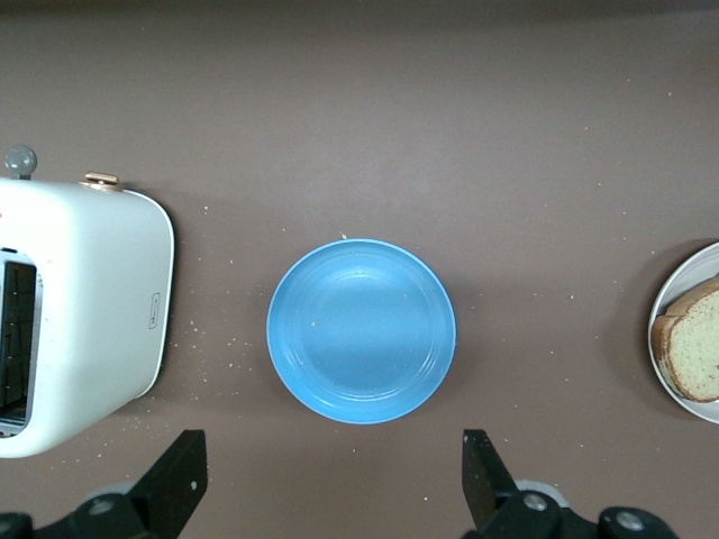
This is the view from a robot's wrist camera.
Operator: is there a beige plate here
(Y/N)
Robot: Y
Operator: From the camera's point of view, is the blue plate more than 30 cm away? (Y/N)
Robot: Y
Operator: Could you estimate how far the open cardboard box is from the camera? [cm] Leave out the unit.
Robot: Open cardboard box not visible
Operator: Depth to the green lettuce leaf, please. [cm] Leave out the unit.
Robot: Green lettuce leaf not visible
Operator: Find the toaster. Give the pixel, then the depth in cm.
Robot: (79, 313), 33.7 cm
